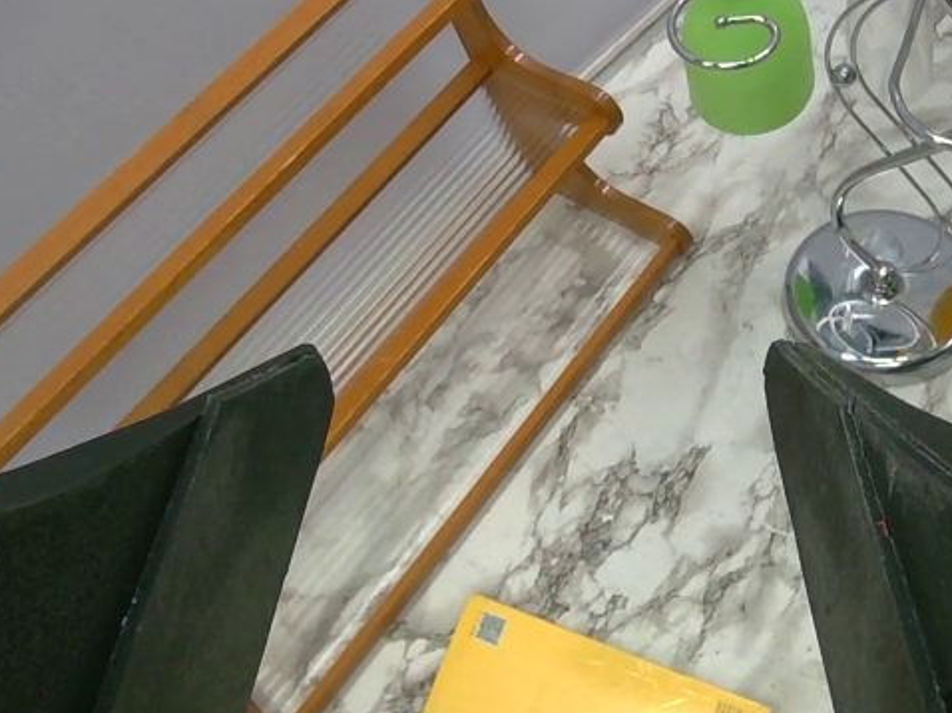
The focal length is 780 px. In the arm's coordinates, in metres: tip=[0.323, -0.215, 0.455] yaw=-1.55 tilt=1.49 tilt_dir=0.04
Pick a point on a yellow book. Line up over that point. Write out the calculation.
Yellow book: at (518, 672)
Going straight down, the gripper lands at: (732, 673)
Gap right in the image ≈ -0.140 m
Gap up in the image ≈ 0.004 m
Image right, in the arm's axes = (cos(yaw), sin(yaw)) = (cos(-1.55), sin(-1.55)) = (0.021, -1.000)
Image up, in the arm's axes = (-sin(yaw), cos(yaw)) = (1.000, 0.021)
Move = gap right × image right + gap up × image up = -0.140 × (0.021, -1.000) + 0.004 × (1.000, 0.021) = (0.001, 0.140) m
Target = tip + move = (0.323, -0.215) + (0.001, 0.140) = (0.324, -0.075) m
Distance to move = √(0.001² + 0.140²) = 0.140 m
Lined up before the move (within 0.02 m)? 0.140 ≥ 0.02, so no
